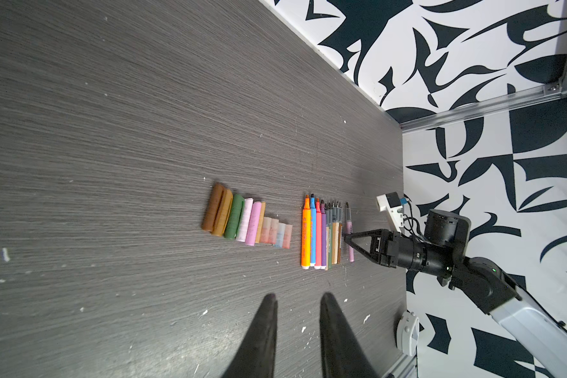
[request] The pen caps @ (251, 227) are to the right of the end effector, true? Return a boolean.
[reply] false
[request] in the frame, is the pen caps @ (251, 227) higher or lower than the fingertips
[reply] higher
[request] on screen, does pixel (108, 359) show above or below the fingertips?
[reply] below
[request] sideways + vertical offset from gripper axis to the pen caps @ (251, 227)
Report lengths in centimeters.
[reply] left: 6.2, down: 9.9
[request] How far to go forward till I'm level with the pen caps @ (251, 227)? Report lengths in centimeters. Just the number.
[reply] 18.6
